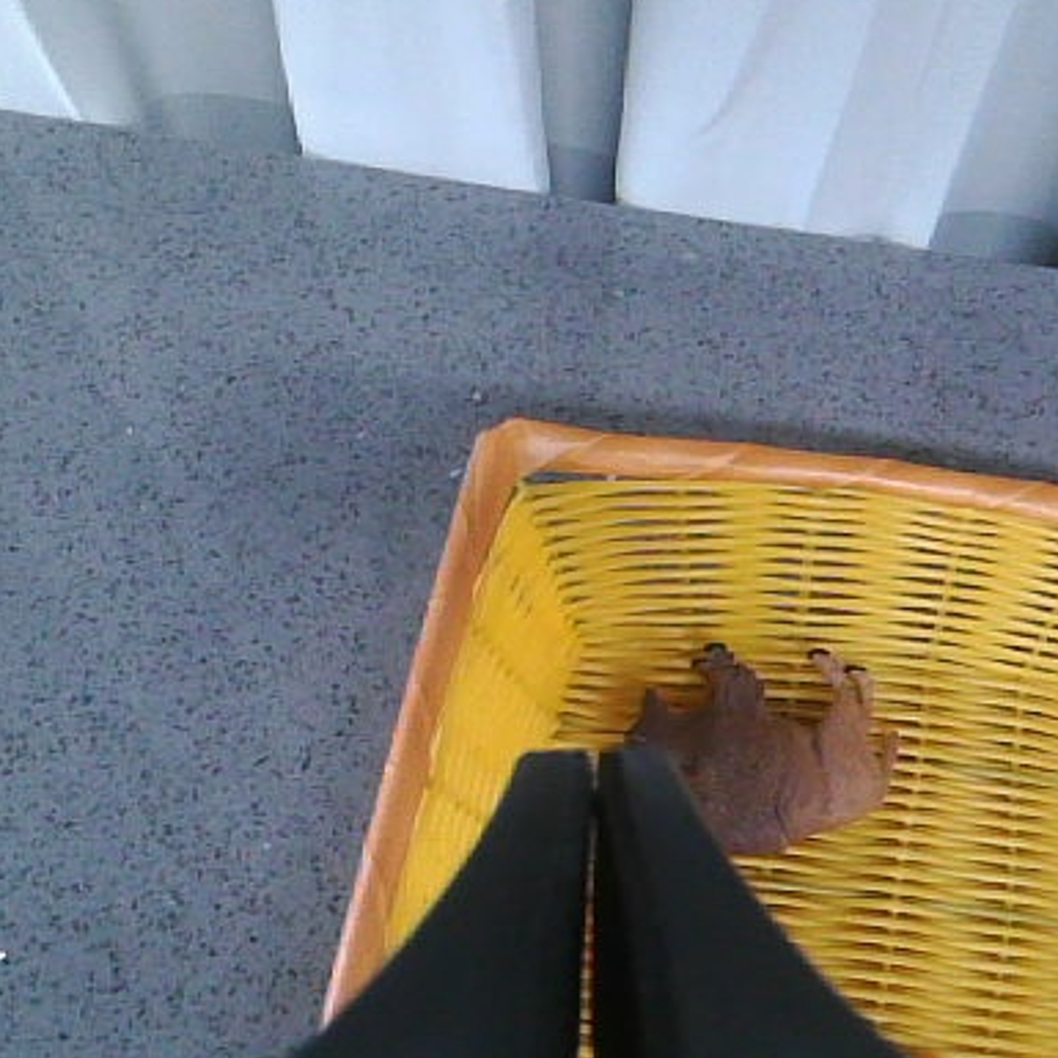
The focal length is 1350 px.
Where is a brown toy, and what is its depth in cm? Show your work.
Location: (776, 779)
Edge pixels: (707, 650), (835, 825)
Apparent span = √((835 - 707)² + (825 - 650)²) = 217 px
Actual span ≈ 6.4 cm
Depth = focal length · actual span / apparent span = 1350 · 6.4 / 217 = 39.8 cm
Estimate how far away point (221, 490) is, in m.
0.473
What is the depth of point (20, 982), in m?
0.396
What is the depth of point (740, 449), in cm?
41.5
